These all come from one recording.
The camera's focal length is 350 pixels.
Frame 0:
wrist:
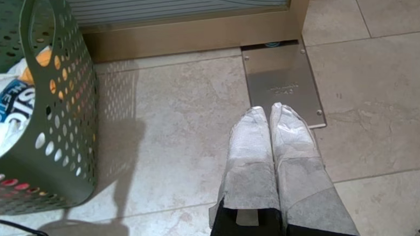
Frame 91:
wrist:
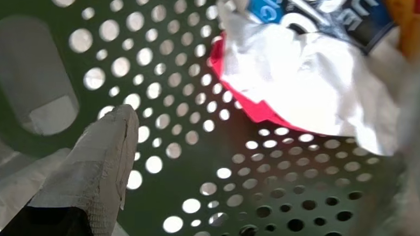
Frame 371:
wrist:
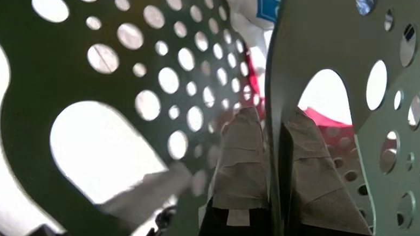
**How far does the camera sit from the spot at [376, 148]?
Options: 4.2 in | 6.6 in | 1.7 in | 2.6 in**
6.6 in

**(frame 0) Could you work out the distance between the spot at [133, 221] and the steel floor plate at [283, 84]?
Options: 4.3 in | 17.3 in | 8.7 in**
17.3 in

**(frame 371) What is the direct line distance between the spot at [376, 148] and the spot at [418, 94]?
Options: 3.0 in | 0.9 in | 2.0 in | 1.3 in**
2.0 in

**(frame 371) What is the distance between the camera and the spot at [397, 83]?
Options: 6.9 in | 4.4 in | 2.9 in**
6.9 in

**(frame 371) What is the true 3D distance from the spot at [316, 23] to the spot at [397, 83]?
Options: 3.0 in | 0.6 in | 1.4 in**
3.0 in

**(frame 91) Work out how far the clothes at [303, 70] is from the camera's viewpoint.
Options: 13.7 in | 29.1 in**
13.7 in

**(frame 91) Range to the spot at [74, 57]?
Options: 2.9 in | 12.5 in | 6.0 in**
12.5 in

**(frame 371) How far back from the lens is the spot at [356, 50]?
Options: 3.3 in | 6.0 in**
6.0 in

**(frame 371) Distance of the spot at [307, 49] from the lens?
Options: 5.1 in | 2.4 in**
5.1 in

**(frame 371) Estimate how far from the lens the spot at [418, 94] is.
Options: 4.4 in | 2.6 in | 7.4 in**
7.4 in

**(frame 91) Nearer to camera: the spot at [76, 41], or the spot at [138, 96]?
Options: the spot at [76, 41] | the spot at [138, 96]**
the spot at [76, 41]

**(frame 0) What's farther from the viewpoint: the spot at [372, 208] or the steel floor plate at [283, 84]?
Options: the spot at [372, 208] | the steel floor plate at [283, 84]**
the steel floor plate at [283, 84]

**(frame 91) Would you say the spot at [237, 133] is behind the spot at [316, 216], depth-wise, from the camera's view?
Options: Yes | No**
Yes

